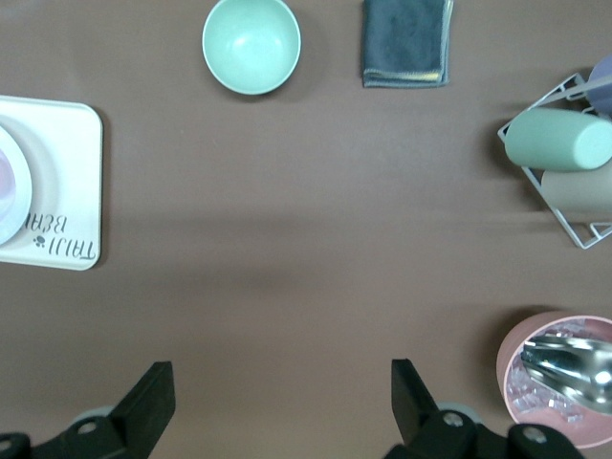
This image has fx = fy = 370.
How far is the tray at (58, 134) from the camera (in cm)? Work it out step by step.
Actual size: about 26.8 cm
Edges: (51, 100), (51, 267)
Size in the image = 267 - 100 = 167 px
Depth = focal length * actual size / size in the image = 370 * 26.8 / 167 = 59.4 cm
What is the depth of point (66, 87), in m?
0.574
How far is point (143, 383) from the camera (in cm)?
12.8
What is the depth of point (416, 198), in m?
0.571
